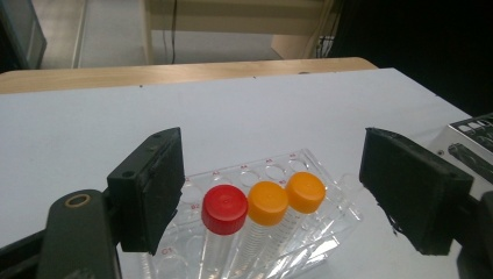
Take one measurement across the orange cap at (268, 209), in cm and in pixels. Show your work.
Real span ~ 2.2 cm
Edge pixels: (268, 181), (268, 226)
Span in pixels = 226 - 181 = 45 px
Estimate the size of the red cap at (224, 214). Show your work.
Real span ~ 2.2 cm
Edge pixels: (224, 185), (224, 234)
Span in pixels = 234 - 185 = 49 px
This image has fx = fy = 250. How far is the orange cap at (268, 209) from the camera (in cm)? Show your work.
Distance from the camera = focal length * real span / span in pixels = 250 * 2.2 / 45 = 12.2 cm
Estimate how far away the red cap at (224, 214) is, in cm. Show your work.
Distance from the camera = focal length * real span / span in pixels = 250 * 2.2 / 49 = 11.2 cm
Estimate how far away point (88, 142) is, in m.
0.290
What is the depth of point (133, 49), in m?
1.918
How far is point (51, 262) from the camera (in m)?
0.046
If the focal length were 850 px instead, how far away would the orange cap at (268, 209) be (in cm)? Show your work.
Distance from the camera = focal length * real span / span in pixels = 850 * 2.2 / 45 = 41.6 cm
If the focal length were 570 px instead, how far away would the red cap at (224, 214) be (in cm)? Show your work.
Distance from the camera = focal length * real span / span in pixels = 570 * 2.2 / 49 = 25.6 cm
